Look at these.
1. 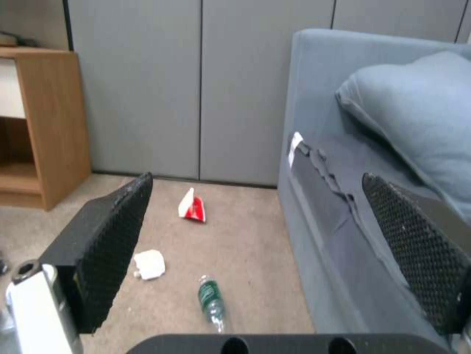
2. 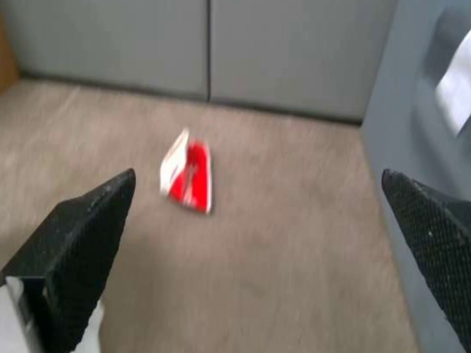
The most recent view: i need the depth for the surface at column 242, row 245 46.2 centimeters
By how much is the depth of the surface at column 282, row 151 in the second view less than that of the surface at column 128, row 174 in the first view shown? 65.1 centimeters
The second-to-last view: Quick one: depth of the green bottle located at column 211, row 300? 59.8 centimeters
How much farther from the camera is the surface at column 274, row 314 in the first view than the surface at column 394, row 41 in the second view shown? 9.0 centimeters
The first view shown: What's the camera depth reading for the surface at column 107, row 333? 56.2 centimeters
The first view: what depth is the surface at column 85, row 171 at 117.2 centimeters
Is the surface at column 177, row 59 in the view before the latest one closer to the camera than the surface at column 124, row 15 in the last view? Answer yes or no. no
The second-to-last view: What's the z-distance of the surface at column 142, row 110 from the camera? 116.7 centimeters
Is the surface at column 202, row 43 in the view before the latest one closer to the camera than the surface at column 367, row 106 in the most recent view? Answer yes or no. no
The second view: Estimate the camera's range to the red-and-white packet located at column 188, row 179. 52.8 centimeters
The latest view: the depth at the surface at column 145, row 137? 64.2 centimeters
